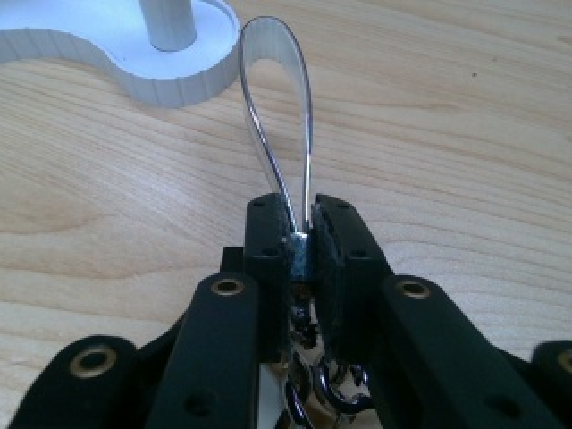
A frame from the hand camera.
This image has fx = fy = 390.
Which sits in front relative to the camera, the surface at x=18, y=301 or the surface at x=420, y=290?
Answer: The surface at x=420, y=290.
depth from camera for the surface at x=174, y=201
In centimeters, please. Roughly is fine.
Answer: About 14 centimeters.
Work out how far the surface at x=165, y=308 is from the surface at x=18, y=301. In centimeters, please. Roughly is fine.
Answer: About 5 centimeters.
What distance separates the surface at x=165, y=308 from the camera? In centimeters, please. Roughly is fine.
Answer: About 12 centimeters.
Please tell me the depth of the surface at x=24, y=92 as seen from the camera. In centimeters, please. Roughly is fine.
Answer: About 16 centimeters.
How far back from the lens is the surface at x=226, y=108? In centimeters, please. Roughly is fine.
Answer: About 16 centimeters.
